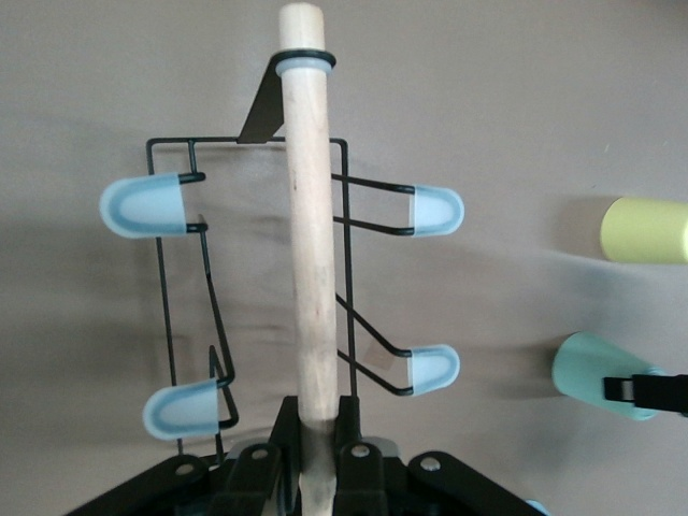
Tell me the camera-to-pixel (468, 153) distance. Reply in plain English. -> The depth of pixel (468, 153) is 15.3 inches.
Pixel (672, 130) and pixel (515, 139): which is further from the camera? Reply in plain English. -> Ranking pixel (672, 130) and pixel (515, 139) by depth, the farther comes out as pixel (672, 130).
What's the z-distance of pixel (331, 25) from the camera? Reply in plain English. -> The camera is separated from pixel (331, 25) by 13.0 inches.
